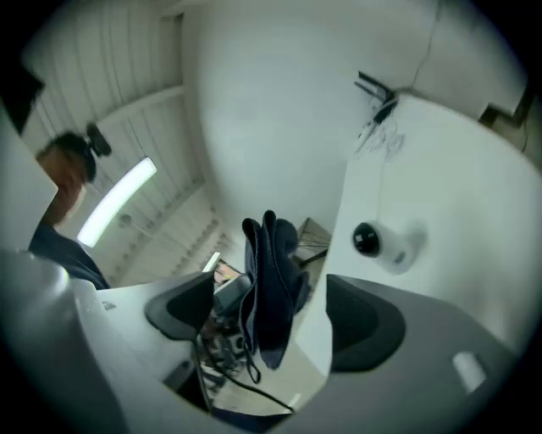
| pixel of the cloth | (269, 280) |
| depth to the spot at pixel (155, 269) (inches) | 87 |
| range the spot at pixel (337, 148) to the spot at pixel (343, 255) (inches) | 35 |
